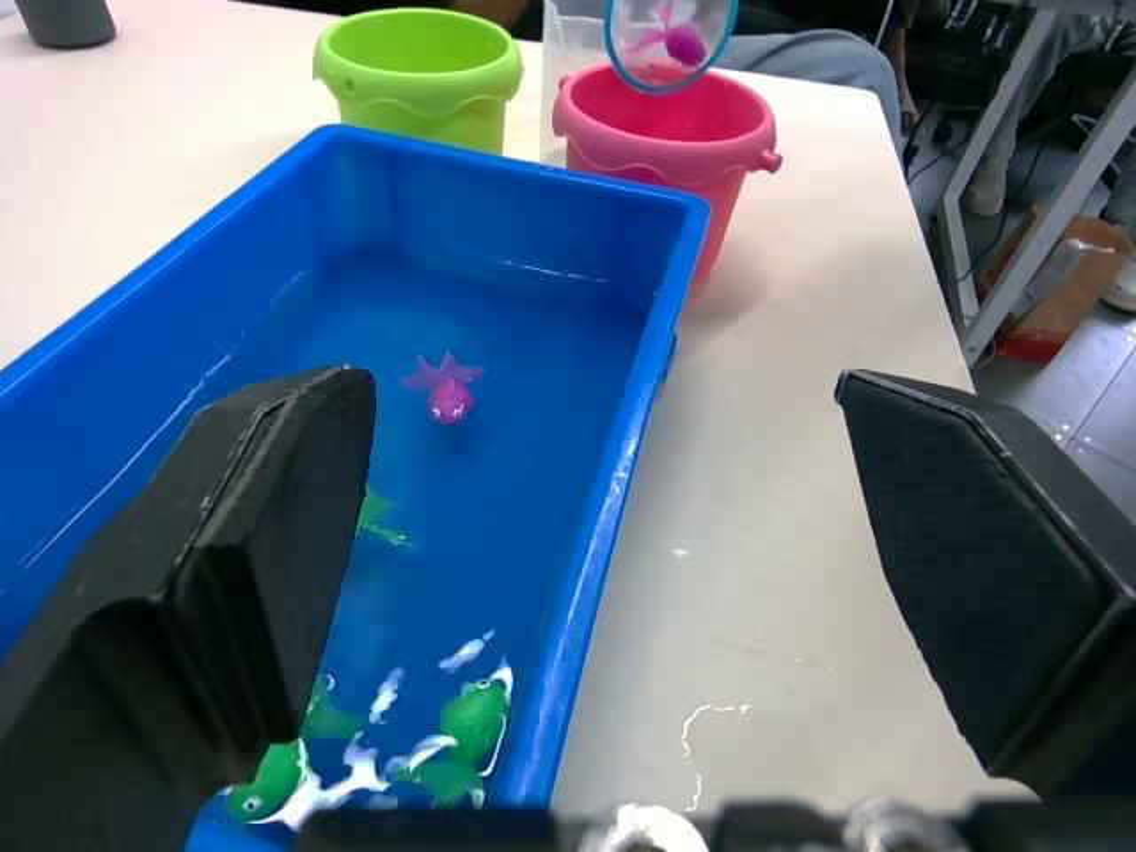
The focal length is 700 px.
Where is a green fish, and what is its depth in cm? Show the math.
Location: (474, 717)
Endpoints: (474, 684), (474, 765)
Size in pixels = 765 - 684 = 81 px
Physical size ~ 2.4 cm
Depth = focal length * physical size / size in pixels = 700 * 2.4 / 81 = 20.7 cm
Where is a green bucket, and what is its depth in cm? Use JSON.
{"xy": [384, 54], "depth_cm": 44.8}
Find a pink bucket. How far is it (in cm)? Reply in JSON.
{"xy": [616, 146], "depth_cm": 34.2}
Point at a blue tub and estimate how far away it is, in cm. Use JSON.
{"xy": [377, 252], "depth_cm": 37.5}
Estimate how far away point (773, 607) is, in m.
0.266
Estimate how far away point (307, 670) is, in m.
0.072
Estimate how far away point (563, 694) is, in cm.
15.5
